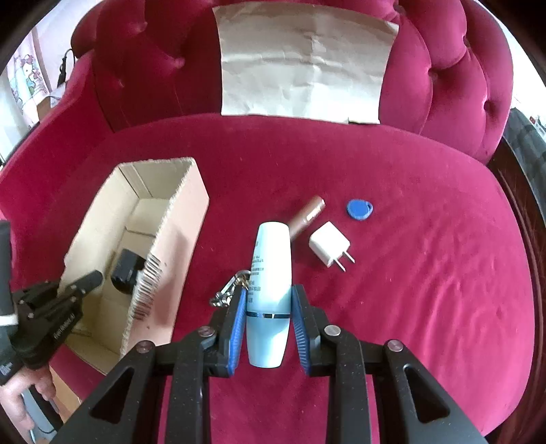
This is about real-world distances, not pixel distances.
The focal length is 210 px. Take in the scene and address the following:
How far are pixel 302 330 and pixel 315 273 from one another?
12.5 centimetres

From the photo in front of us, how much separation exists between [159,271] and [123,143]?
40.7cm

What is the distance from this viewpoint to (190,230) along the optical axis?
0.201 meters

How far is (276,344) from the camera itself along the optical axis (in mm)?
109

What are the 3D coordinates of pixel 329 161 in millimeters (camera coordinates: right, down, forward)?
(84, -105, 274)

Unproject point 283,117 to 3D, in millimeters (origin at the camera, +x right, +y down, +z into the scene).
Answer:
(26, -219, 341)

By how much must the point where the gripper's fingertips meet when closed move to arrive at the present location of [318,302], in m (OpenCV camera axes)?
(0.045, 0.026, 0.059)

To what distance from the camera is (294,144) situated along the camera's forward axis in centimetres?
29.5

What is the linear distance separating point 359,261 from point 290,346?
110mm

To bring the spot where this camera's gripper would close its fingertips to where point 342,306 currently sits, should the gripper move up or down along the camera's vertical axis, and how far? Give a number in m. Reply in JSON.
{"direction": "down", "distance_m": 0.030}

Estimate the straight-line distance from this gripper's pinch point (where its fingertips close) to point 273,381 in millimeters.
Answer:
96

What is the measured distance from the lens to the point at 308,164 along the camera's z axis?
27.3cm

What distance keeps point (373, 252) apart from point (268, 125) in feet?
0.872

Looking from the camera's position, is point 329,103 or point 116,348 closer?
point 116,348

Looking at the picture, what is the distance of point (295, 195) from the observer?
0.248 metres

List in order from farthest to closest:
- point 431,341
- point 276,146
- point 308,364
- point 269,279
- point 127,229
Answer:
point 276,146 → point 127,229 → point 431,341 → point 269,279 → point 308,364

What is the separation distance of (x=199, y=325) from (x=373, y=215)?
224 millimetres

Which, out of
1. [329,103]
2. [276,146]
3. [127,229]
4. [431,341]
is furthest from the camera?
[329,103]

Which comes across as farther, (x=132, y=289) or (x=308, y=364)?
(x=132, y=289)

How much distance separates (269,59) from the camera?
282 millimetres

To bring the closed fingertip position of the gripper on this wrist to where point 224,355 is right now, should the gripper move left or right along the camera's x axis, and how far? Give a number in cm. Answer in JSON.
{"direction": "left", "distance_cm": 1.7}

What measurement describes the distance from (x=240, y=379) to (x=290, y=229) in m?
0.155

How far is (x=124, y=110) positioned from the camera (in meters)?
0.389

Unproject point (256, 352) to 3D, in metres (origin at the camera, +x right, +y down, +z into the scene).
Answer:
(-0.008, 0.067, 0.109)

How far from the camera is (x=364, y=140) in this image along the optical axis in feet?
0.976

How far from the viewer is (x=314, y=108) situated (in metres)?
0.331
